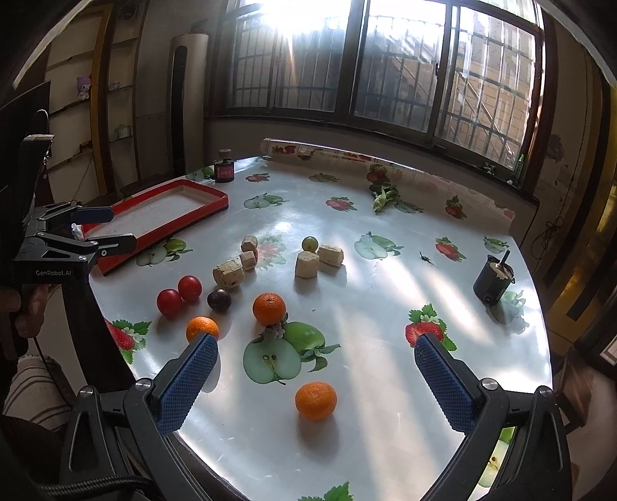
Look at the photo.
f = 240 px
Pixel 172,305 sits 23 centimetres from the camera.
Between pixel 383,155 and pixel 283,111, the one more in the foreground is pixel 383,155.
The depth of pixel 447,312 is 30 centimetres.
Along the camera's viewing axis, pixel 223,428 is 16 centimetres out.
